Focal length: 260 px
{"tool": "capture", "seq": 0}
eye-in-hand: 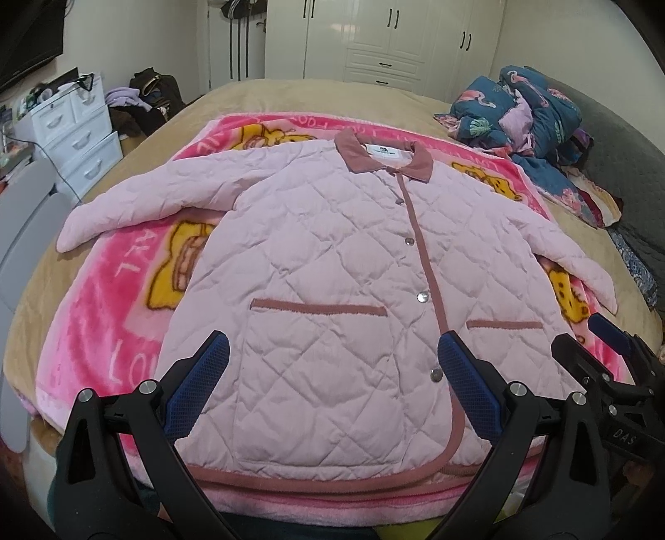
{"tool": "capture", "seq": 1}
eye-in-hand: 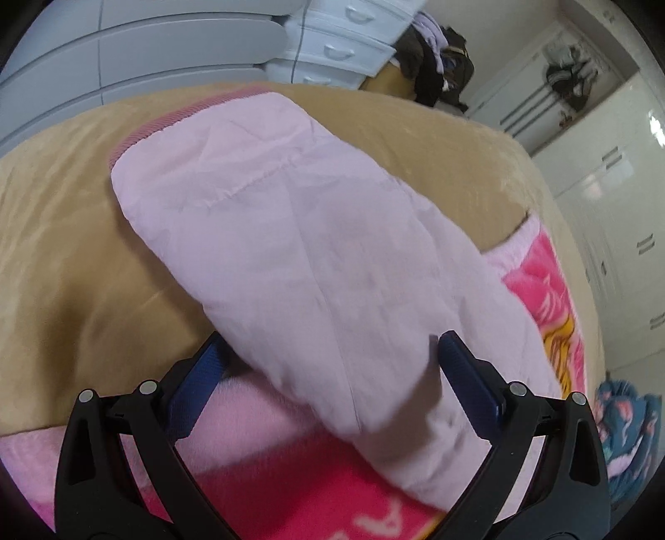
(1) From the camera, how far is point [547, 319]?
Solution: 26.3 centimeters
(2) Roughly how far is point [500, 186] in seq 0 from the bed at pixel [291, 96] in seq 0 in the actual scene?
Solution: 97.2 centimeters
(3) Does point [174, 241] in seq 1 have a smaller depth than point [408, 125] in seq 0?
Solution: Yes
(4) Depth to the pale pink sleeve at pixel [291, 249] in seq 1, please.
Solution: 10.7 centimeters
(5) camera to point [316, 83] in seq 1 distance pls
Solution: 94.0 centimeters
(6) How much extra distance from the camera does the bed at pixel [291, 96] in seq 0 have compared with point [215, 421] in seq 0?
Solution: 82.8 centimeters
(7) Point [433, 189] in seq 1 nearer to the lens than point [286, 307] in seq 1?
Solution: No
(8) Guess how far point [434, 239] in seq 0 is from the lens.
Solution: 37.8 centimeters
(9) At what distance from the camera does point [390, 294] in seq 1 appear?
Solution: 11.7 centimeters
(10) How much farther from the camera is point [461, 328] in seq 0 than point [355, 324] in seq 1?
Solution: 16.9 centimeters
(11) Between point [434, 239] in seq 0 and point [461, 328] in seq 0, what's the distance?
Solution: 15.7 centimeters
